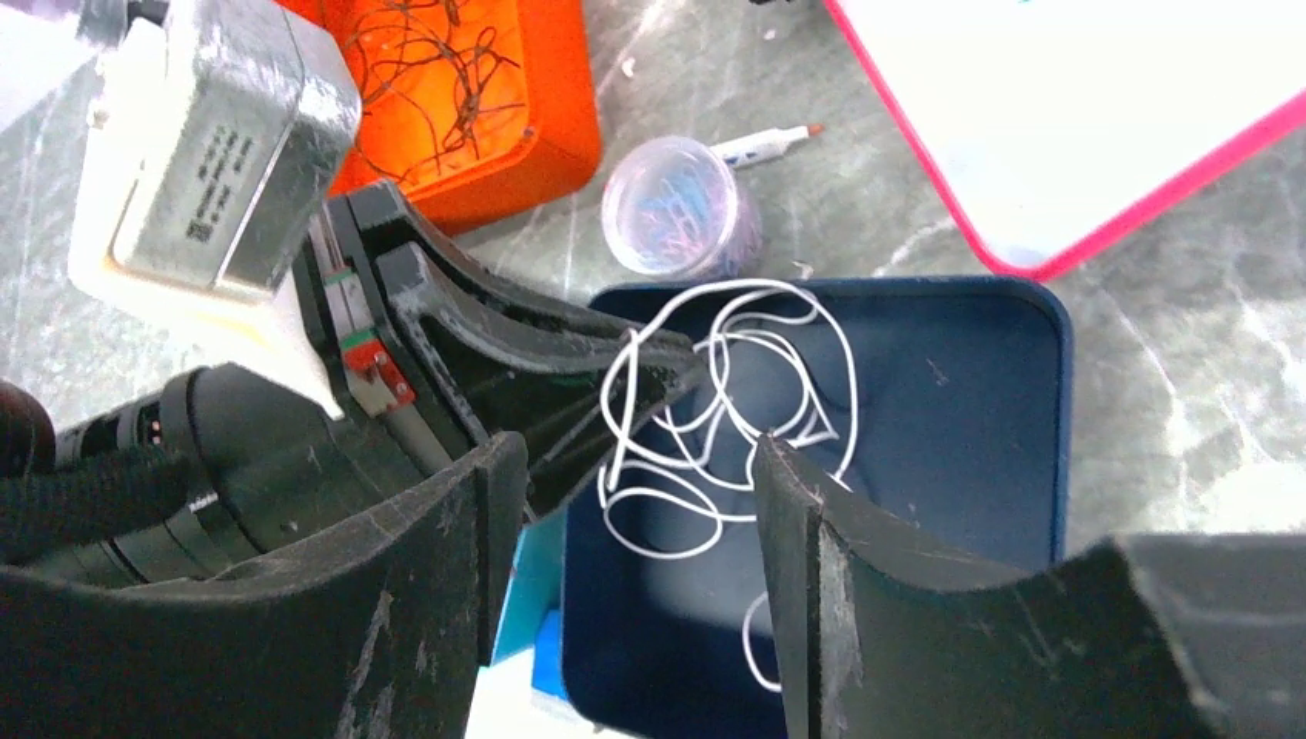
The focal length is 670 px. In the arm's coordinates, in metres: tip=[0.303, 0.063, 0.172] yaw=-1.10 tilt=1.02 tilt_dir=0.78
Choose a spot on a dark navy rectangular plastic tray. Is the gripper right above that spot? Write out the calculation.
Dark navy rectangular plastic tray: at (958, 342)
Going straight down, the gripper lands at: (818, 434)
Offset right in the image ≈ 0.058 m
Offset up in the image ≈ 0.038 m
Image right, in the arm's axes = (cos(yaw), sin(yaw)) = (cos(-1.10), sin(-1.10)) = (0.454, -0.891)
Image up, in the arm's axes = (-sin(yaw), cos(yaw)) = (0.891, 0.454)
Move = offset right · image right + offset up · image up = 0.058 · (0.454, -0.891) + 0.038 · (0.891, 0.454) = (0.060, -0.034) m
New position = tip + move = (0.303, 0.063) + (0.060, -0.034) = (0.363, 0.029) m
Distance to move = √(0.060² + (-0.034)²) = 0.069 m
Lined up (within 0.02 m)? 0.069 ≥ 0.02, so no
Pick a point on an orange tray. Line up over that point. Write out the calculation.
Orange tray: at (529, 162)
Going straight down, the gripper lands at: (818, 434)
Offset right in the image ≈ -0.124 m
Offset up in the image ≈ 0.128 m
Image right, in the arm's axes = (cos(yaw), sin(yaw)) = (cos(-1.10), sin(-1.10)) = (0.454, -0.891)
Image up, in the arm's axes = (-sin(yaw), cos(yaw)) = (0.891, 0.454)
Move = offset right · image right + offset up · image up = -0.124 · (0.454, -0.891) + 0.128 · (0.891, 0.454) = (0.058, 0.169) m
New position = tip + move = (0.303, 0.063) + (0.058, 0.169) = (0.361, 0.232) m
Distance to move = √(0.058² + 0.169²) = 0.179 m
Lined up already (within 0.02 m)? 0.179 ≥ 0.02, so no
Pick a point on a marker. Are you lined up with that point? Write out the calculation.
Marker: at (764, 145)
Going straight down, the gripper lands at: (818, 434)
Offset right in the image ≈ -0.021 m
Offset up in the image ≈ 0.132 m
Image right, in the arm's axes = (cos(yaw), sin(yaw)) = (cos(-1.10), sin(-1.10)) = (0.454, -0.891)
Image up, in the arm's axes = (-sin(yaw), cos(yaw)) = (0.891, 0.454)
Move = offset right · image right + offset up · image up = -0.021 · (0.454, -0.891) + 0.132 · (0.891, 0.454) = (0.108, 0.079) m
New position = tip + move = (0.303, 0.063) + (0.108, 0.079) = (0.411, 0.142) m
Distance to move = √(0.108² + 0.079²) = 0.134 m
Lined up (within 0.02 m)? 0.134 ≥ 0.02, so no
